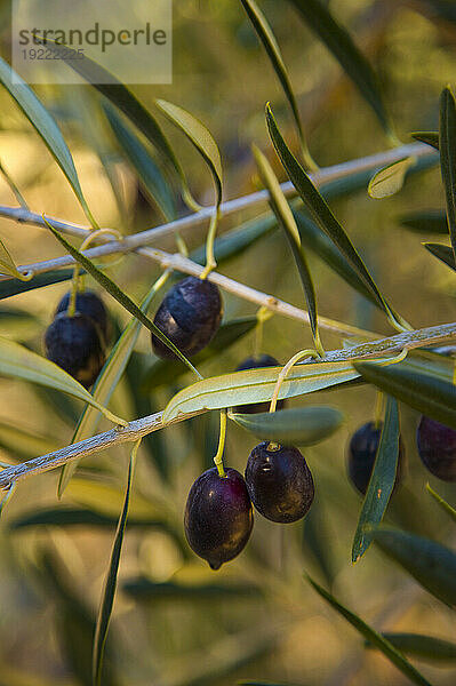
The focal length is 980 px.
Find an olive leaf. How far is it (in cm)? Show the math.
Position in the image: (324, 212)
Endpoints: (266, 106), (401, 326)
Size in pixels = sqrt((401 - 266)**2 + (326 - 106)**2) = 258 px
True size ~ 5.5 cm
Depth = focal length * true size / size in pixels = 980 * 5.5 / 258 = 20.9 cm
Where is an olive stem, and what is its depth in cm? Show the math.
Position in the image: (221, 445)
Endpoints: (220, 476), (223, 409)
Size in pixels = sqrt((223 - 220)**2 + (476 - 409)**2) = 67 px
True size ~ 1.5 cm
Depth = focal length * true size / size in pixels = 980 * 1.5 / 67 = 21.9 cm
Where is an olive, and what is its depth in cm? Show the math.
Position in the image: (218, 516)
Endpoints: (215, 568), (226, 469)
Size in pixels = sqrt((226 - 215)**2 + (568 - 469)**2) = 100 px
True size ~ 2.2 cm
Depth = focal length * true size / size in pixels = 980 * 2.2 / 100 = 21.6 cm
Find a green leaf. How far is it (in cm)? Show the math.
Position in the image: (108, 384)
Endpoints: (57, 494), (162, 277)
Size in pixels = sqrt((162 - 57)**2 + (494 - 277)**2) = 241 px
True size ~ 5.7 cm
Depth = focal length * true size / size in pixels = 980 * 5.7 / 241 = 23.2 cm
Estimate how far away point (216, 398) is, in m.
0.200
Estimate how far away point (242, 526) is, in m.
0.217
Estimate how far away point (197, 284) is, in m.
0.242
